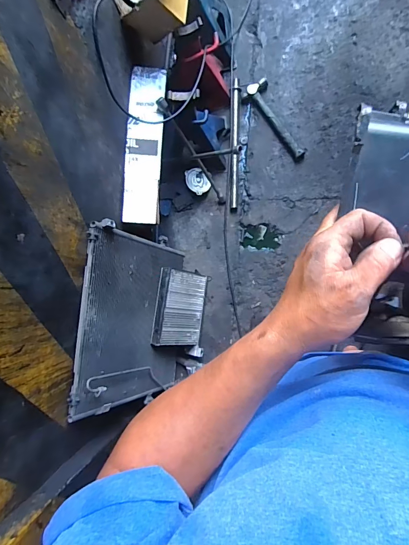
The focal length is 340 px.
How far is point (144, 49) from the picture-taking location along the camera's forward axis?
4.295 feet

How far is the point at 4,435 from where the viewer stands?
679 millimetres

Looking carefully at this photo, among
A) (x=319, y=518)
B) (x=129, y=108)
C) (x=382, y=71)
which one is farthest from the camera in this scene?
(x=382, y=71)

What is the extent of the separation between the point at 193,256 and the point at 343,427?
3.811 ft

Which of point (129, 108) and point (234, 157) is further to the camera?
point (234, 157)

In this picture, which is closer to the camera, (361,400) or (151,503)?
(151,503)

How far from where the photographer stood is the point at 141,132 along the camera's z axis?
1.143m

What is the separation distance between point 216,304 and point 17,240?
84.4 centimetres

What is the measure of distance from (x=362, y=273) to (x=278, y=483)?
0.159m

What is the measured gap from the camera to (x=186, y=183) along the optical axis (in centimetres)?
137.6

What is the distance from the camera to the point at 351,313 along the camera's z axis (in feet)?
0.807

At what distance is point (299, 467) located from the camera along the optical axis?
0.779 feet

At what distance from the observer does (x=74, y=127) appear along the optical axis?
0.840 metres

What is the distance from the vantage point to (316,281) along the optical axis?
0.846ft

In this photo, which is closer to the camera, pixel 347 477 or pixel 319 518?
pixel 319 518

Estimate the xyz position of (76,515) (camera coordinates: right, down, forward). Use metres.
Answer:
(-0.104, 0.197, 0.272)

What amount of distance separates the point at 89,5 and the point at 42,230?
61.5 centimetres

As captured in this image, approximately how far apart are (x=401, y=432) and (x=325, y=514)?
0.374 ft

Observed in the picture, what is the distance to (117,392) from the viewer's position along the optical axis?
103.4 cm

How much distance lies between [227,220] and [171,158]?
33.8 centimetres

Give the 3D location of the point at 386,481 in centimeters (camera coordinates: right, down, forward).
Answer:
(11.7, 13.5, 21.6)

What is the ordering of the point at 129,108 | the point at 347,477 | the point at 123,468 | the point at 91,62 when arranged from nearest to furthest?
the point at 347,477
the point at 123,468
the point at 91,62
the point at 129,108

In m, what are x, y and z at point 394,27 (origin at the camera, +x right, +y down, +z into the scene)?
(0.751, -0.968, 1.326)
